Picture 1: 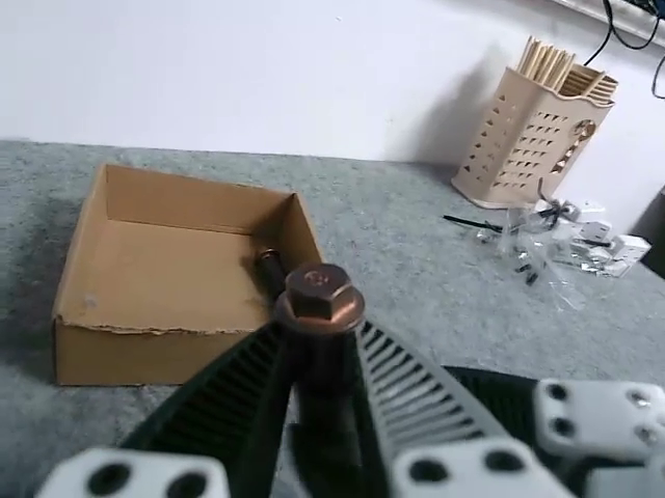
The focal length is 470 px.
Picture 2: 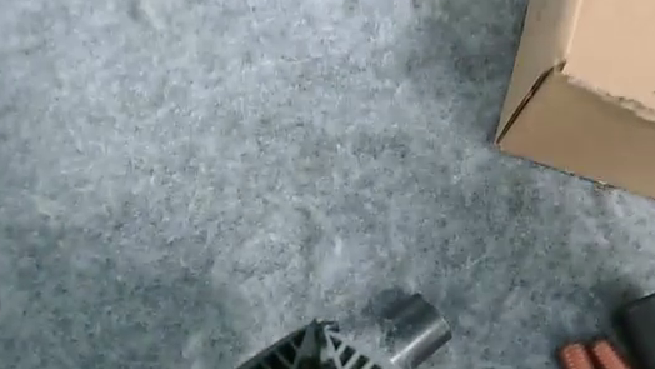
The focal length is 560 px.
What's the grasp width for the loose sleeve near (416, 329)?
1.7 cm
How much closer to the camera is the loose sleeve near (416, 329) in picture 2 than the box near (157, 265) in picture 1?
16.4 cm
